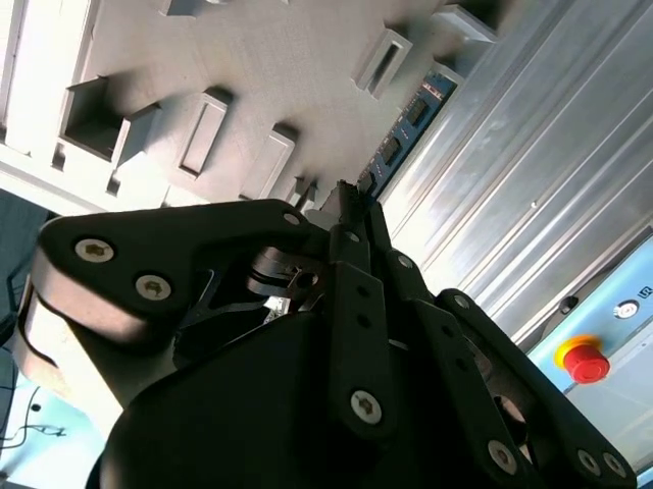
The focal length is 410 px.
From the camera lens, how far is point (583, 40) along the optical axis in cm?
24.1

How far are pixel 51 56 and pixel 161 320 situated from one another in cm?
26.3

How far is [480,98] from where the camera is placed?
25.8 cm

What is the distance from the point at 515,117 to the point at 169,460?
0.918 ft

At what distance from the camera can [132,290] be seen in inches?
2.86

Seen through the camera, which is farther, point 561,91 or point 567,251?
point 567,251

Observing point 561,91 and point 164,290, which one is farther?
point 561,91

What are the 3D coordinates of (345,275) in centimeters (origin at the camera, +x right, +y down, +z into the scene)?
(0.5, 0.8, 9.9)

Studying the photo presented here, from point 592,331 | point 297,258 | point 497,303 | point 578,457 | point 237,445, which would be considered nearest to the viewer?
point 237,445

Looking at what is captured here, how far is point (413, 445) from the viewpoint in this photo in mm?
72

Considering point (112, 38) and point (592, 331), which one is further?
point (592, 331)

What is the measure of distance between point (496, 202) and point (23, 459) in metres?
2.143

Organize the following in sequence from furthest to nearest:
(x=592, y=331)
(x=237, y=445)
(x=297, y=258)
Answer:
(x=592, y=331) > (x=297, y=258) > (x=237, y=445)

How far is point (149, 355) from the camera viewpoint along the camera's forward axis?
0.247 feet

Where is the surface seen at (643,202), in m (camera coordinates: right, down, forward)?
(0.234, -0.029, 0.294)

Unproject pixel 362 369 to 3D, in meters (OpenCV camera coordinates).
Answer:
(0.007, 0.023, 0.074)

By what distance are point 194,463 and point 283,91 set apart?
0.769 ft

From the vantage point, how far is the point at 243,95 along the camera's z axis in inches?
10.01

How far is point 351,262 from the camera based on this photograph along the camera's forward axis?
0.364 ft

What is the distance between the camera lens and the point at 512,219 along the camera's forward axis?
0.302m

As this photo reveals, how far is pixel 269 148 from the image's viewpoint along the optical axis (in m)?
0.262

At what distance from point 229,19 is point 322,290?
0.655ft

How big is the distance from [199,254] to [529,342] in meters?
0.349
